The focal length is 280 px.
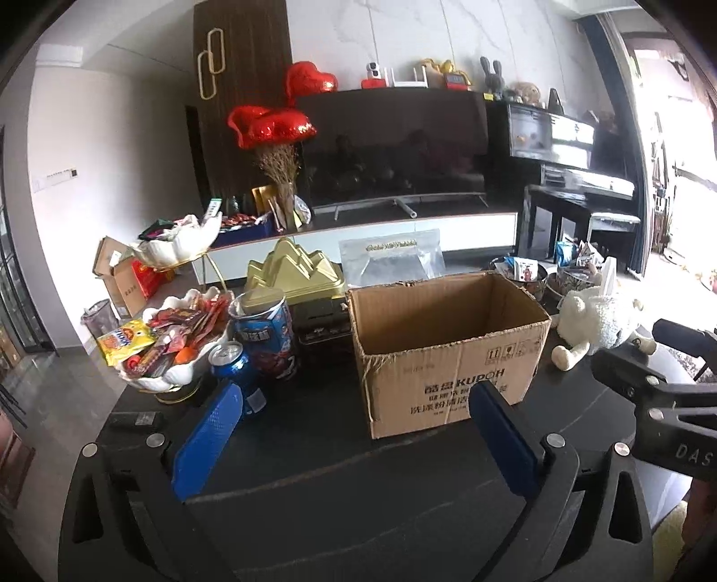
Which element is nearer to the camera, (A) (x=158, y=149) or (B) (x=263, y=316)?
(B) (x=263, y=316)

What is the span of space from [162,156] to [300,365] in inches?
129.37

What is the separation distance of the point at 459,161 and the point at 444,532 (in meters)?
1.825

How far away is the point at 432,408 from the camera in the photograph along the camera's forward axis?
30.9cm

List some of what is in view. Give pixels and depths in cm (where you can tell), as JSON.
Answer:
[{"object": "blue can", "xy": [233, 363], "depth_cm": 34.2}, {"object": "white plush sheep", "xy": [596, 314]}, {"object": "open-topped cardboard box", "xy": [448, 358], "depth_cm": 26.6}, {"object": "white shell bowl", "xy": [153, 381], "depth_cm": 31.9}, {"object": "clear zip bag", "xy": [390, 260]}, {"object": "gold mountain-shaped tin", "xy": [296, 273], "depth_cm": 50.8}]

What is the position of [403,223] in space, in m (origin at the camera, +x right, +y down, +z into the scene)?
(0.257, -0.427, 1.391)

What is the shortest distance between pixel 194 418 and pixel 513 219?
1747 mm

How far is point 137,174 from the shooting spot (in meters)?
1.870

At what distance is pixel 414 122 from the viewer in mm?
1359

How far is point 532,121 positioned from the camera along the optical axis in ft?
3.955

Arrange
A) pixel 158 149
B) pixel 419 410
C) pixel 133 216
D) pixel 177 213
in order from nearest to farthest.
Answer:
pixel 419 410 → pixel 133 216 → pixel 158 149 → pixel 177 213

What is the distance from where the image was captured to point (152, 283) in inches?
78.20

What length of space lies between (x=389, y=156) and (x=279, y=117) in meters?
0.690

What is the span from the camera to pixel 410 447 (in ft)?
1.052

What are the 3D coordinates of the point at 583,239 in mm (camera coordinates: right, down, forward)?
(1466, -418, 1278)

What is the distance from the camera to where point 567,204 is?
1.344 m

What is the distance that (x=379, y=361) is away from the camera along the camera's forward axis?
10.20 inches

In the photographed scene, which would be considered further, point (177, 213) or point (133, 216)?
point (177, 213)
